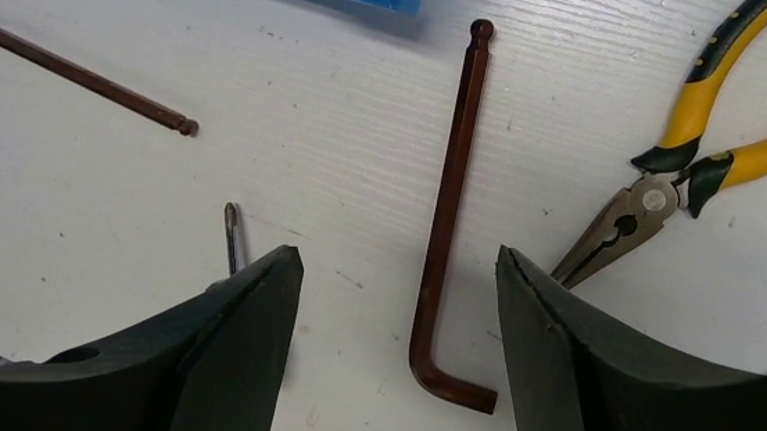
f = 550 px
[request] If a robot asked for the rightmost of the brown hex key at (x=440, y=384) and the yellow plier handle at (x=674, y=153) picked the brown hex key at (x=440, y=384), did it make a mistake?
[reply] yes
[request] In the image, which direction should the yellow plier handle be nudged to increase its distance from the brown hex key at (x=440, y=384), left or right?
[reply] right
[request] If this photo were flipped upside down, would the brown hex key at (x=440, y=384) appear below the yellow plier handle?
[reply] no
